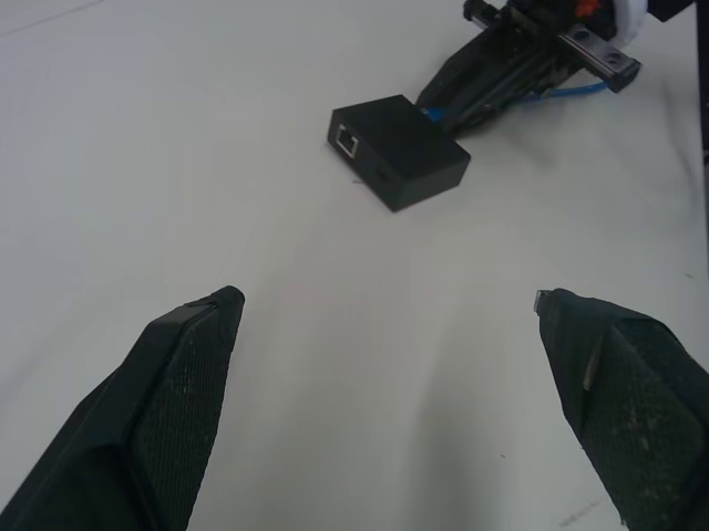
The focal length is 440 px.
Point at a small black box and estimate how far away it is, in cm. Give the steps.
Location: (410, 160)
Endpoints: (353, 105), (440, 192)
Size in the image = √((440 - 353)² + (192 - 105)²) = 123 px
Physical size ≈ 6.0 cm
Depth = focal length · physical size / size in the image = 440 · 6.0 / 123 = 21.5 cm
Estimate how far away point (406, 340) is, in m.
0.161
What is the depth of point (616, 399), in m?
0.070
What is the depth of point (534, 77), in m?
0.223
